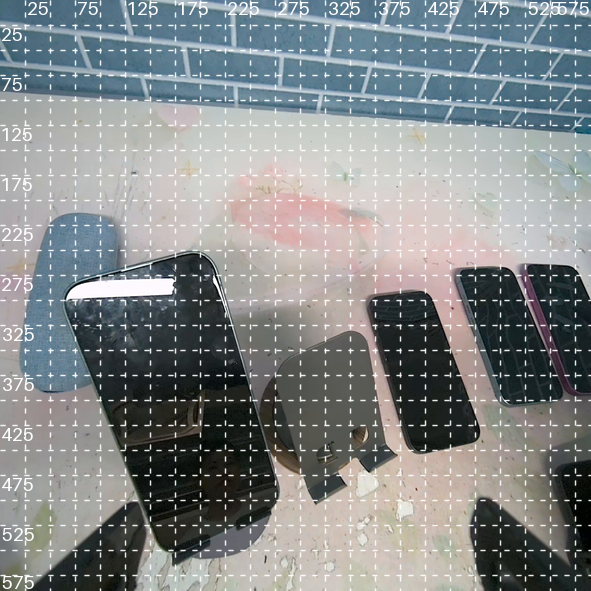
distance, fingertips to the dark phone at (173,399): 4.0 in.
